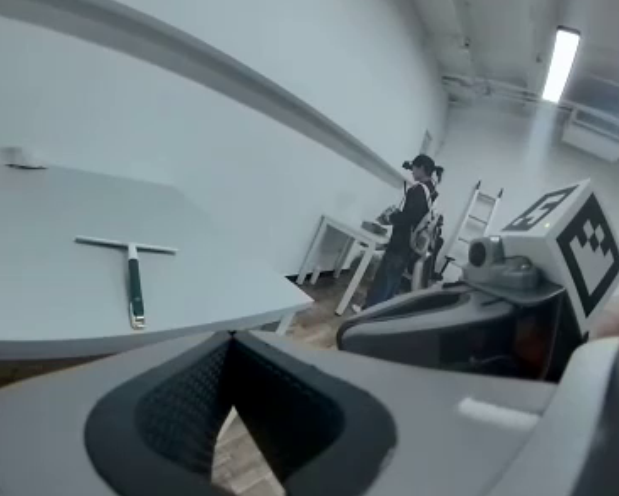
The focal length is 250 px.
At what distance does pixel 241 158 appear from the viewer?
1437 millimetres

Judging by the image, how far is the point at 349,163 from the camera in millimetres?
2374

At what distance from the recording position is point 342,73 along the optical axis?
1.651 metres

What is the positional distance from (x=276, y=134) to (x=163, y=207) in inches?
39.36

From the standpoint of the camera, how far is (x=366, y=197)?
2937 millimetres

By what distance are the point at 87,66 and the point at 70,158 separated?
0.408 meters

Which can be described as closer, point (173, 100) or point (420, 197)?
point (173, 100)

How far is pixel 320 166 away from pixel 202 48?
1.328 meters

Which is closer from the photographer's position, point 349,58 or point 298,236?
point 349,58

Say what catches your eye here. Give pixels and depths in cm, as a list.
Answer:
- person (420, 227): 220.0 cm
- squeegee (132, 275): 39.2 cm

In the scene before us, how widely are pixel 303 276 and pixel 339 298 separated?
43.7 cm

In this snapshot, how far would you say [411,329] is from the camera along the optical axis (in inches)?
5.66

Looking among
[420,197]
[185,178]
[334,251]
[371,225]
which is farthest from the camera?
[334,251]

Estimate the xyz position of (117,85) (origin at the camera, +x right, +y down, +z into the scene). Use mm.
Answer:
(-782, -691, 738)

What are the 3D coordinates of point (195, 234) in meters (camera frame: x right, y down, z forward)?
(-0.359, -0.038, 0.752)

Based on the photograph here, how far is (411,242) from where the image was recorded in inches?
87.14

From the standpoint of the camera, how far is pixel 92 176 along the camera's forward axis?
781 mm

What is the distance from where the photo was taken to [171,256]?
22.04 inches
